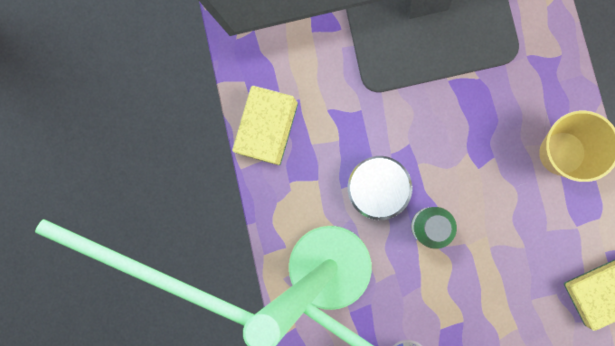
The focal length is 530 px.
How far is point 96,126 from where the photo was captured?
1.814 metres

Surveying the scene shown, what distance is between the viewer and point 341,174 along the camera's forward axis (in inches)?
28.82

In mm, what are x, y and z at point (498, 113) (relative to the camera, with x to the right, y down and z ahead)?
(261, -82, 707)

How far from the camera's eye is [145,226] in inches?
69.39

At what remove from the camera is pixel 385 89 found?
723mm

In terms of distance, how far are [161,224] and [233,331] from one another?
415mm

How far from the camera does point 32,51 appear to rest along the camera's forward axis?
6.132ft

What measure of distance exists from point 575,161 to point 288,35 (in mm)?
430

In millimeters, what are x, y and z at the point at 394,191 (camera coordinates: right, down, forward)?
(114, 25, 685)

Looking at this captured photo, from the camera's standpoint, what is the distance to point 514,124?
0.703 metres

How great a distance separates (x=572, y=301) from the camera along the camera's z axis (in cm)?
67.4

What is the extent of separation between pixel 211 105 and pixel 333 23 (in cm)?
107.1

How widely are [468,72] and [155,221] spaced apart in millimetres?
1301

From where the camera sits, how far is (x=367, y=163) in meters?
0.693

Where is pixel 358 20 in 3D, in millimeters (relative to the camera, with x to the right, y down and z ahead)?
(72, -213, 735)

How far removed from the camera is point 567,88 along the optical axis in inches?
27.40
